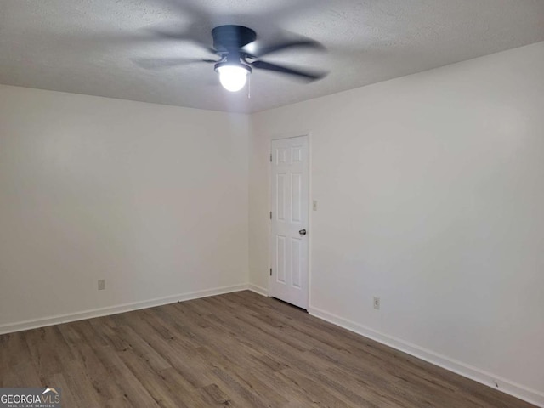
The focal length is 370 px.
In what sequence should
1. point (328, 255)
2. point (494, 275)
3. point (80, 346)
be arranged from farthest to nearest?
point (328, 255) → point (80, 346) → point (494, 275)

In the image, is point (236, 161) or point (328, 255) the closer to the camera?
point (328, 255)

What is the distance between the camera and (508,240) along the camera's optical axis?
109 inches

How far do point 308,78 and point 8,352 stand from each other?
12.1 ft

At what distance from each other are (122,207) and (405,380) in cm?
351

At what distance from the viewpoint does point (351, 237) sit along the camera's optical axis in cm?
399

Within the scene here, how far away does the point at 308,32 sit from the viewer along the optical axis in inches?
95.0

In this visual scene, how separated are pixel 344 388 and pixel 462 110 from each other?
2374 mm

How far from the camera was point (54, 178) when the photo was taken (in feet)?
13.3

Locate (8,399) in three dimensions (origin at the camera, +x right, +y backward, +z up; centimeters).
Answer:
(-188, -265, -139)

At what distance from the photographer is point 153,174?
4.69 metres

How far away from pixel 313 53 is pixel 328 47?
152 mm

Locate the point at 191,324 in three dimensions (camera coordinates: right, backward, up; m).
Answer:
(-0.89, -4.12, -1.33)

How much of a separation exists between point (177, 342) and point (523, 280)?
9.89 ft

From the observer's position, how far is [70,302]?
418 cm

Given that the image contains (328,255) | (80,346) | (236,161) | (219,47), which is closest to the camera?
(219,47)

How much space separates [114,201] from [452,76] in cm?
377

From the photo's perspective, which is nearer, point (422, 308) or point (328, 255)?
point (422, 308)

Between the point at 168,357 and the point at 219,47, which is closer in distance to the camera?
the point at 219,47

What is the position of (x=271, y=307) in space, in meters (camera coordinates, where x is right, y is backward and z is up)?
(-0.01, -4.73, -1.31)

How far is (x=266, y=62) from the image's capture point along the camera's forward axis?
2906mm

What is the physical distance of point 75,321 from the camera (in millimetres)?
4168

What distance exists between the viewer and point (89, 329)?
3.96 m
